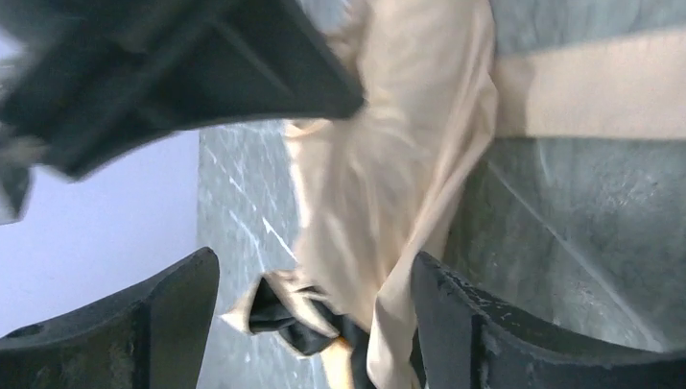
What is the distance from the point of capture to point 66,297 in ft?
1.983

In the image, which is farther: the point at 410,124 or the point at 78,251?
the point at 78,251

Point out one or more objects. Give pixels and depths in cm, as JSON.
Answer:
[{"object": "tan closure strap", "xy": [617, 90], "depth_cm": 13.1}]

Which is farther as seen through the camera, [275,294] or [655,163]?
[275,294]

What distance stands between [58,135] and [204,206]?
0.509m

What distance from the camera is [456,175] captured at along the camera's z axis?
161 millimetres

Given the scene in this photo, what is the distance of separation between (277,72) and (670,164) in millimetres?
130

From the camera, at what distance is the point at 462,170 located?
16.1cm

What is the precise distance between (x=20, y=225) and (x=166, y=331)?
58.8 cm

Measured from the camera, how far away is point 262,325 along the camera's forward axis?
182 millimetres

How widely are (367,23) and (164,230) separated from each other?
56.9 cm

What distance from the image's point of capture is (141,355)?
0.277 feet

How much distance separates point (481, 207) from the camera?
0.587 feet

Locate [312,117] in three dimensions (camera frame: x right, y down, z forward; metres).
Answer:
(-0.013, -0.032, 0.175)

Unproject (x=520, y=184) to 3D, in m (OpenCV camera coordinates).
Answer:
(0.069, -0.004, 0.162)

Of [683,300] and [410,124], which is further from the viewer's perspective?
[410,124]

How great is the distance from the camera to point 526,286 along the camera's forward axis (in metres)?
0.161

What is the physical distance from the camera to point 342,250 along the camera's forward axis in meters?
0.163
